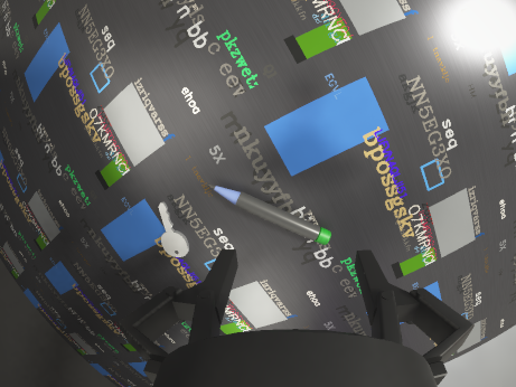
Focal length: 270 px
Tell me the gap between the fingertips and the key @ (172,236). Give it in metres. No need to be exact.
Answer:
Around 0.12 m
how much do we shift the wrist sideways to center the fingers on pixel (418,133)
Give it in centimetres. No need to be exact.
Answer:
Right by 8 cm
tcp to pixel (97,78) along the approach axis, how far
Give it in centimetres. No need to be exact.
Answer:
Around 7 cm
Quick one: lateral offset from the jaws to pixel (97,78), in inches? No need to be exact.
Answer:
Left by 6 in
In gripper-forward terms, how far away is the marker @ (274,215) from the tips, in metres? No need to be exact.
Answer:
Around 0.06 m
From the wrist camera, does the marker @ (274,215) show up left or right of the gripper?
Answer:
Left
